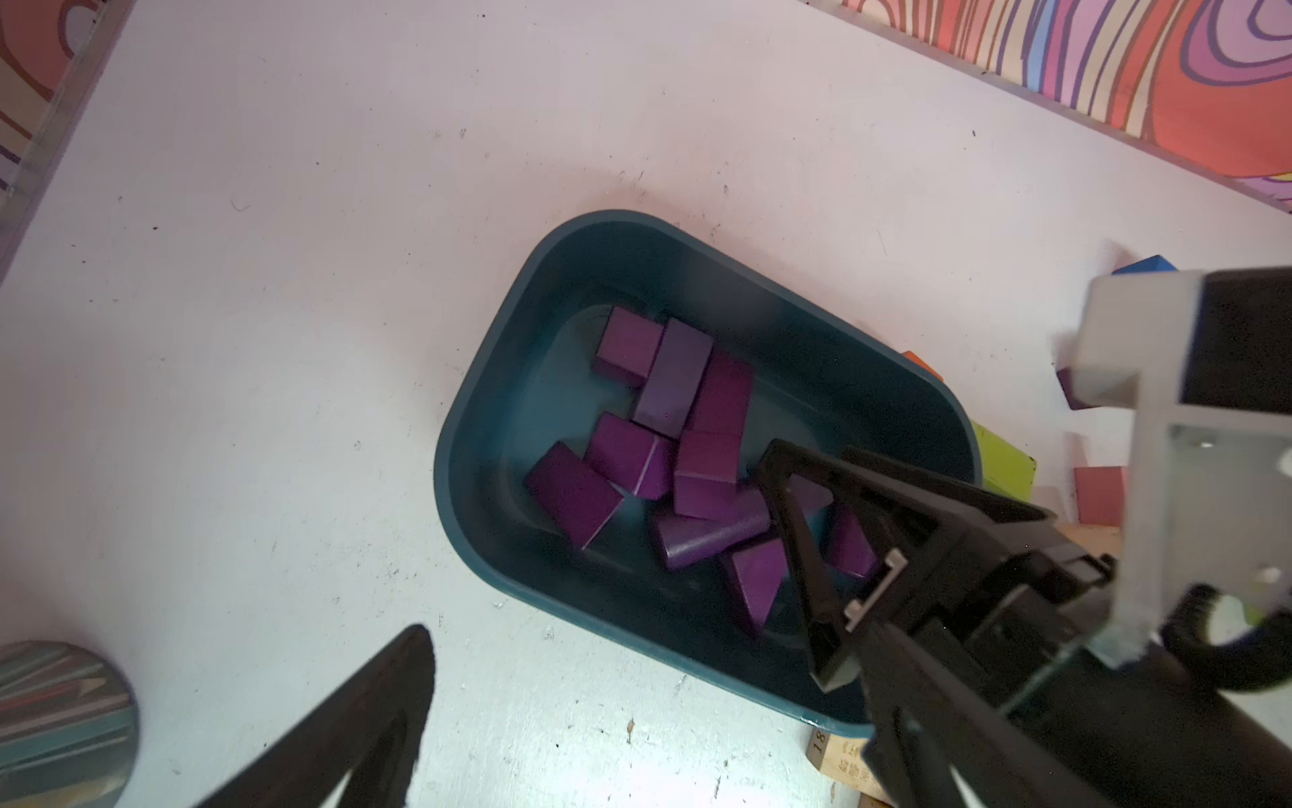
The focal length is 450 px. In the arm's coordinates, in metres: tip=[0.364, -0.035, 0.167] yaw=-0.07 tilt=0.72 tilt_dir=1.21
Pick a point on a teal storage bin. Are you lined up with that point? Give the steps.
Teal storage bin: at (841, 394)
Going straight down, the gripper lands at: (581, 563)
Offset right in the picture ≈ 0.150 m
Offset up in the picture ≈ 0.087 m
Picture right, in the arm's axes = (cos(yaw), sin(yaw)) = (cos(-0.07), sin(-0.07)) = (0.998, -0.070)
Picture up, in the arm's axes = (-sin(yaw), cos(yaw)) = (0.070, 0.998)
Move = offset right × picture right + offset up × picture up = 0.150 × (0.998, -0.070) + 0.087 × (0.070, 0.998) = (0.156, 0.076) m
Target = tip + move = (0.364, -0.035) + (0.156, 0.076) = (0.520, 0.041) m
Length of the move = √(0.156² + 0.076²) = 0.174 m
Lined up (within 0.02 m)? 0.174 ≥ 0.02, so no
